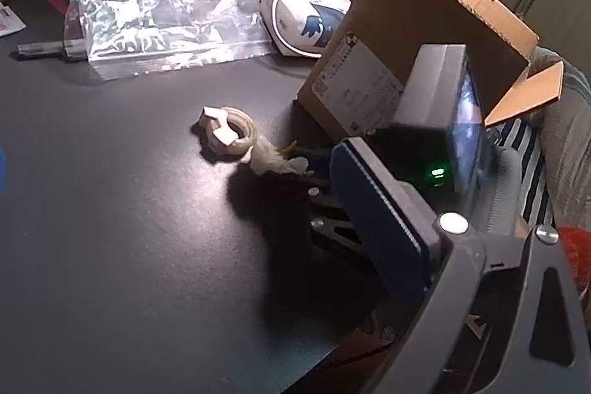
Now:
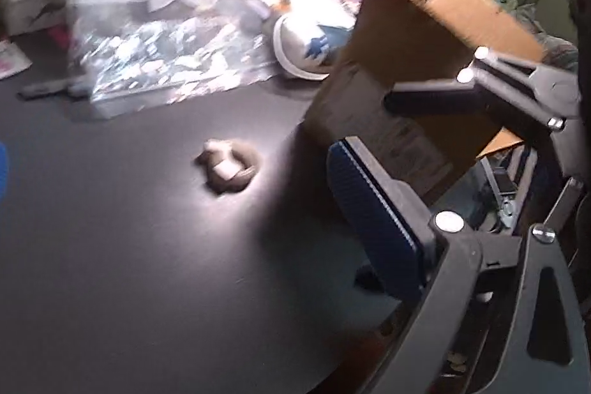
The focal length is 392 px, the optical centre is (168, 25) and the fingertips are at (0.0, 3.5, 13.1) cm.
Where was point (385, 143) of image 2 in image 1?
[380, 120]
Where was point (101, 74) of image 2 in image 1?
[98, 35]
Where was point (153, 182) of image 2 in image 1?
[150, 147]
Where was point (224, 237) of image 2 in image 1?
[220, 205]
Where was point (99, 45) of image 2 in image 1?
[98, 6]
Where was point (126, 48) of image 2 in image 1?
[125, 12]
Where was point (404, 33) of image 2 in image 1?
out of view
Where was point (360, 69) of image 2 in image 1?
[357, 41]
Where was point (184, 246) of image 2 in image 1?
[181, 214]
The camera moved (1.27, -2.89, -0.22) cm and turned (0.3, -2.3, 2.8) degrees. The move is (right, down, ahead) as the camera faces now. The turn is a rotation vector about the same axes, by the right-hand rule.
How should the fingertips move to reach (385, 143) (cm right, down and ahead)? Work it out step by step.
Same point in image 1: (380, 120)
Lens distortion: too large to triangulate
Depth by eye ≈ 27.7 cm
Right of the camera ≈ 17.9 cm
Down from the camera ≈ 9.8 cm
Offset = (right, down, depth) - fingertips = (17.9, 9.8, 27.7) - (0.0, 3.5, 13.1) = (17.9, 6.3, 14.6) cm
If I closed now, would that point be between the fingertips? no
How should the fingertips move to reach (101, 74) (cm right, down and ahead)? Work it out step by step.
Same point in image 1: (98, 35)
Lens distortion: small
Without the rotation = (98, 35) rotated by (-0.3, 2.3, -2.8) degrees = (115, 40)
Disparity in y = 40 - 74 = -34 px
Pixels from centre = 40 - 25 = 15 px
Depth = (focal length · move down - pixels from centre · move ahead) / disparity = (392 · (-2.89) - 15 · (-0.22)) / (-34) = (-1132.88 - (-3.3)) / (-34) = -1129.58 / (-34) = 33.2 cm
Right of the camera = (x - centre x) · depth / focal length = (101 - 168) · 33.2 / 392 = -5.7 cm
Down from the camera = (y - centre y) · depth / focal length = (74 - 25) · 33.2 / 392 = 4.2 cm
Offset = (right, down, depth) - fingertips = (-5.7, 4.2, 33.2) - (0.0, 3.5, 13.1) = (-5.7, 0.7, 20.1) cm
If I closed now, would that point be between the fingertips? no
